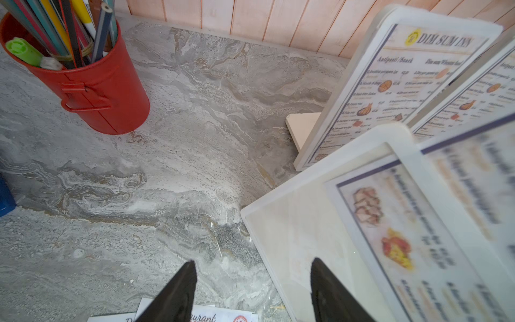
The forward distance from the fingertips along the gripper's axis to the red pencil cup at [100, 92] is 148 mm.
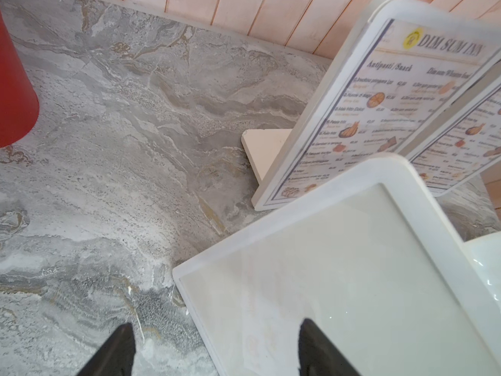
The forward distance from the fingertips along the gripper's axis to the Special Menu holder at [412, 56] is 148 mm.
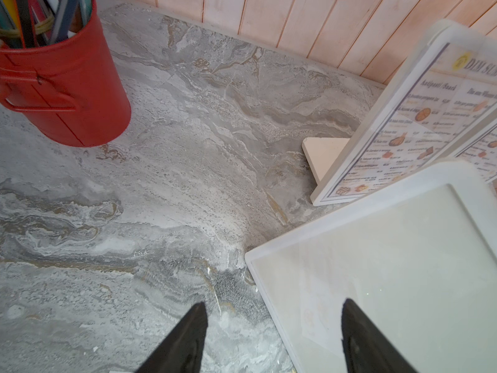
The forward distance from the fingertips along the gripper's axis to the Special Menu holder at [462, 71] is 139 mm.
